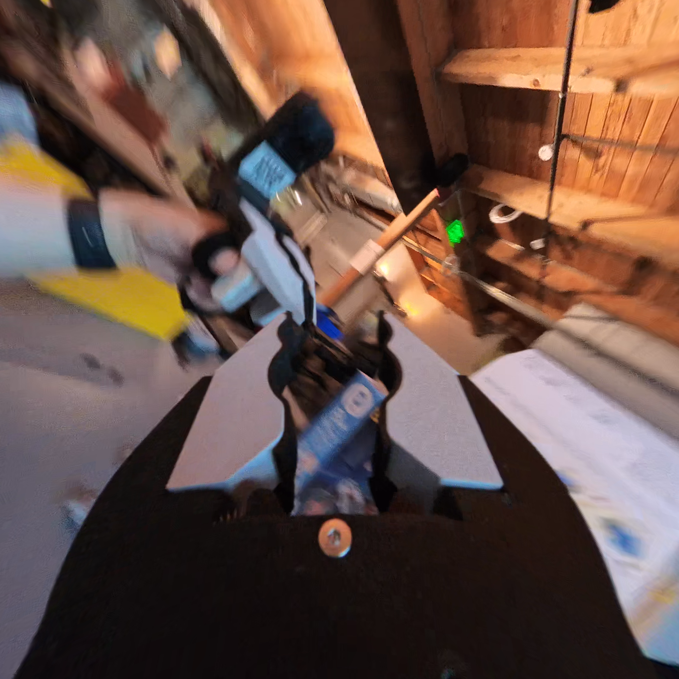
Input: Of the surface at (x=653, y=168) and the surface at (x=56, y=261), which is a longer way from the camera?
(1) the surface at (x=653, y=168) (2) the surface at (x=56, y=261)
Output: 1
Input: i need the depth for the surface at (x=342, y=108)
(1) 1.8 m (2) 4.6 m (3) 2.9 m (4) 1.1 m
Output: 2
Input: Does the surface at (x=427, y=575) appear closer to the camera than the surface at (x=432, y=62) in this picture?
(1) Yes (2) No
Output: 1
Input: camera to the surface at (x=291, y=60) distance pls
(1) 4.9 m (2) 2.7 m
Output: 1
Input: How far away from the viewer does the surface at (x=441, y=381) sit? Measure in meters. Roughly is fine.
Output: 0.1 m
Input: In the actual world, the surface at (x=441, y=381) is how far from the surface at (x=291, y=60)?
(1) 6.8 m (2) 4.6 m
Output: 1
